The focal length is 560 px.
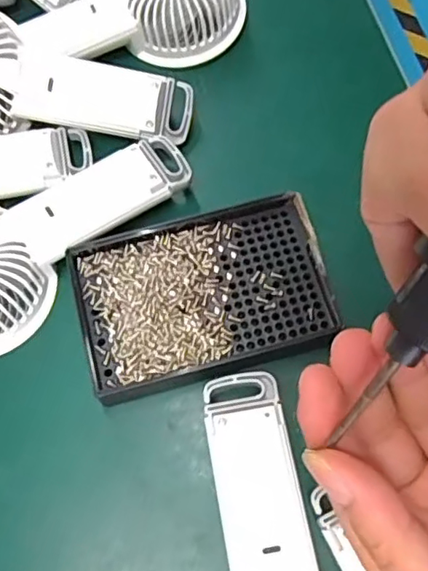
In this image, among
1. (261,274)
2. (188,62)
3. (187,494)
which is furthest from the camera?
(188,62)

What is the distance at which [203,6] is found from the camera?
14.74 inches

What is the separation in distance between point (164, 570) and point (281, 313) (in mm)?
147

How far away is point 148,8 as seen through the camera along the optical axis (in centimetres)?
37.3

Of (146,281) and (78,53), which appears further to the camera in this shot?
(78,53)

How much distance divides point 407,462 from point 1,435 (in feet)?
0.713

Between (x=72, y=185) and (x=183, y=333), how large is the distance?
11.2 cm

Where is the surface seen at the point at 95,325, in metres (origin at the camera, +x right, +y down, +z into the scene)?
(-0.066, 0.023, 0.312)

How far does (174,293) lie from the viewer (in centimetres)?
31.4

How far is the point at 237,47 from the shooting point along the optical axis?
1.337ft

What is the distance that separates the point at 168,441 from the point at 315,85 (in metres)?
0.264

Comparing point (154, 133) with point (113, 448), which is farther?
point (154, 133)

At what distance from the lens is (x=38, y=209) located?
323 millimetres

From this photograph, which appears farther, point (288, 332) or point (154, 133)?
point (154, 133)

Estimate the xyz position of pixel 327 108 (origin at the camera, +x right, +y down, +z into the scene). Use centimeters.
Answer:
(7.8, -12.1, 39.7)

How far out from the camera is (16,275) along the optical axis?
313 mm

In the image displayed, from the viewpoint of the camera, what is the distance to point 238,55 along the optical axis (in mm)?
407

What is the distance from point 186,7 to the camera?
0.369 m

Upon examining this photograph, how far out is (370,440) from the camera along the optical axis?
0.190 meters

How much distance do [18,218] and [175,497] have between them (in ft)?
0.574

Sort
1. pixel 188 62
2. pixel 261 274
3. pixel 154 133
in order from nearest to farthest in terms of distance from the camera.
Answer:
pixel 261 274 → pixel 154 133 → pixel 188 62

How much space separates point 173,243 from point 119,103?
0.096 m

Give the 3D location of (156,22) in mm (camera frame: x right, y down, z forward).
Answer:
(-38, -170, 378)
